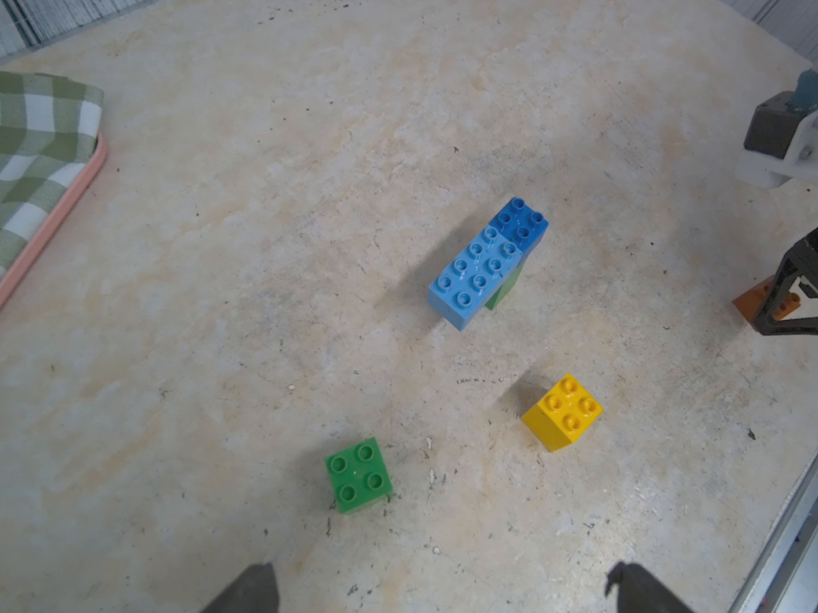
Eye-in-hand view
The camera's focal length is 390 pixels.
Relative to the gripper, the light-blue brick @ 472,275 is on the right.
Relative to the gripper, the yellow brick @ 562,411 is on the right.
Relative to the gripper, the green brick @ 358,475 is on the left.
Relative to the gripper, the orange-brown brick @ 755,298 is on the right.
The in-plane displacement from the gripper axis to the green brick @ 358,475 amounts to 4.3 centimeters left and 6.9 centimeters down.
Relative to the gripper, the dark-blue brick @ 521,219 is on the right.
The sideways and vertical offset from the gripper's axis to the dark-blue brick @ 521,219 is 6.2 centimeters right and 4.4 centimeters up.
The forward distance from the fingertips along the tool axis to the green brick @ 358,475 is 10.6 centimeters.
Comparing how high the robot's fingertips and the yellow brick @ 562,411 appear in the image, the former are lower.
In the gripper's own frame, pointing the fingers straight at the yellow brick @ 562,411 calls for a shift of 8.2 centimeters right and 5.3 centimeters down.
